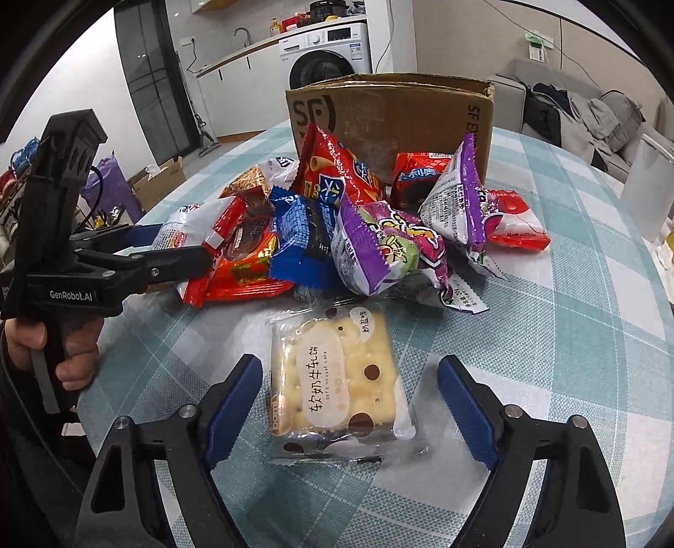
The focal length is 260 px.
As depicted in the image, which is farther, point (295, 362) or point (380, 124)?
point (380, 124)

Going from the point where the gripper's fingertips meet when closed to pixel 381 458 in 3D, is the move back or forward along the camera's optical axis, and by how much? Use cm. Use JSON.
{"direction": "back", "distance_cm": 3.0}

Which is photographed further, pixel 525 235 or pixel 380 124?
pixel 380 124

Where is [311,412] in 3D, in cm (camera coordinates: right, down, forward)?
(-1.6, 5.1, 10.1)

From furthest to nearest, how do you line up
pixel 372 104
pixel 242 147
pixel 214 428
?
pixel 242 147, pixel 372 104, pixel 214 428

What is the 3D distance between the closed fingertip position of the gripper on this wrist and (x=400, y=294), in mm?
47

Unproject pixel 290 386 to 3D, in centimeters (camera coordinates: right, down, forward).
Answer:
(-2.6, 4.3, 10.9)

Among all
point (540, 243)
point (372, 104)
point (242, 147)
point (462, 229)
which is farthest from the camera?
point (242, 147)

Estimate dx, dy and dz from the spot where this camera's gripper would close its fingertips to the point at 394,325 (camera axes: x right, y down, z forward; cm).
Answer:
(2.5, -1.8, 1.5)

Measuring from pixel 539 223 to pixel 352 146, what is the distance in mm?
179

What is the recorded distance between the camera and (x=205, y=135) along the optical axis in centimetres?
218.8

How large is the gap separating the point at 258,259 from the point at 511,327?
6.21 inches

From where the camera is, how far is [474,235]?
0.110 metres

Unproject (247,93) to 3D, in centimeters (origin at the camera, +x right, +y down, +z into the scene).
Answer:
(-92.1, -180.0, 169.4)

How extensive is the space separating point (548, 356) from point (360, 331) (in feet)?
0.373

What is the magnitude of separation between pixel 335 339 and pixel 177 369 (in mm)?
109

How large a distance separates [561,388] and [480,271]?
8.8 centimetres

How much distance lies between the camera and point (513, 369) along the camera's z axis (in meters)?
0.117

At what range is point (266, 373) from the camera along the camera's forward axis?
0.435ft

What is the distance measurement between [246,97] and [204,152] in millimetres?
833

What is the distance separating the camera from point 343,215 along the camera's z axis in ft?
0.427

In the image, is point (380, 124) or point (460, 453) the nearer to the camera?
point (460, 453)

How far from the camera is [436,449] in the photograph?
9.9 cm

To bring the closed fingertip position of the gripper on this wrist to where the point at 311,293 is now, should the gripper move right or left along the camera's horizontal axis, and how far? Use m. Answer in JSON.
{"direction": "left", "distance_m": 0.023}

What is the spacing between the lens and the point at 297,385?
0.109 meters

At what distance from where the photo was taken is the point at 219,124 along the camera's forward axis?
212.8 centimetres

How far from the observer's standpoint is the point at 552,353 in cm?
11.6
